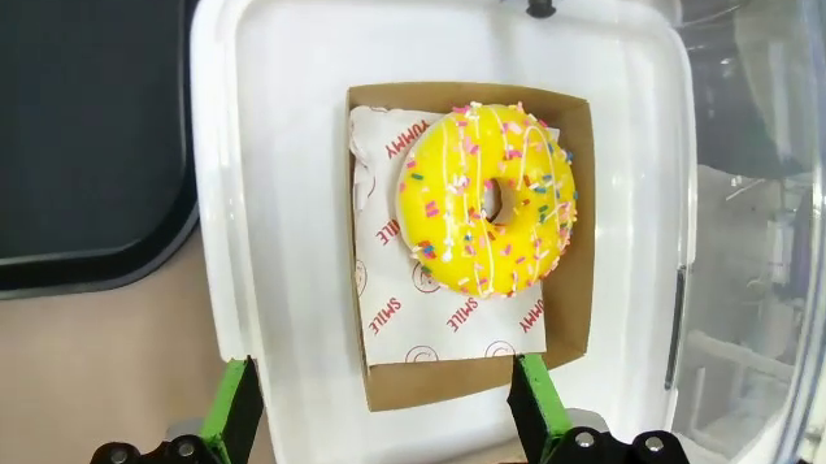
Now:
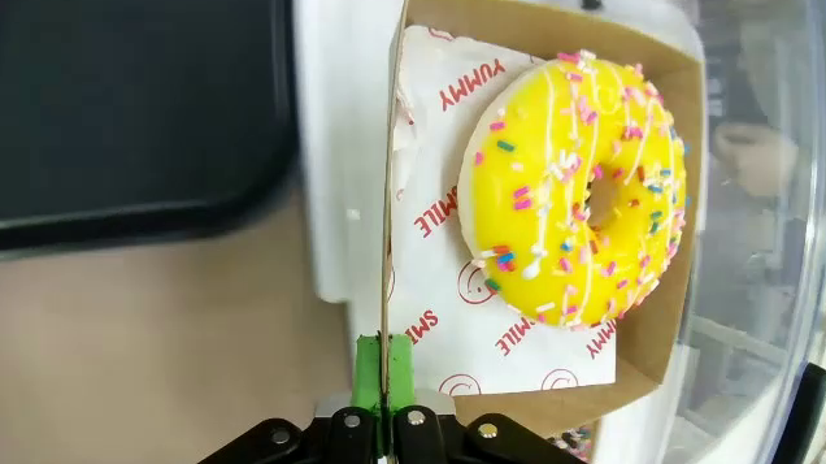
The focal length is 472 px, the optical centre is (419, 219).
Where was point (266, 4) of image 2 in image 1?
[173, 39]
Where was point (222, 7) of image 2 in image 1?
[128, 45]
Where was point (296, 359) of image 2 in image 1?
hidden
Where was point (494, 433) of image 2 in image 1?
on the gripper
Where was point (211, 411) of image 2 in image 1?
hidden
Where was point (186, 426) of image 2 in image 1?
out of view
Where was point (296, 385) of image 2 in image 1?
hidden
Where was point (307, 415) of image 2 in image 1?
out of view
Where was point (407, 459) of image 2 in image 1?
on the gripper
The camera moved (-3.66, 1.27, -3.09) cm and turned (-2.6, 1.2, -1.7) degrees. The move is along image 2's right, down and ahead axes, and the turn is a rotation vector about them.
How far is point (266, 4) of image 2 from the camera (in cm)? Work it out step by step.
Match in image 1: (173, 39)
Lens distortion: too large to triangulate
Estimated depth ≈ 20.3 cm
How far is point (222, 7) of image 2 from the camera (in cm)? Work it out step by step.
Match in image 1: (128, 45)
Lens distortion: too large to triangulate
Estimated depth ≈ 19.6 cm
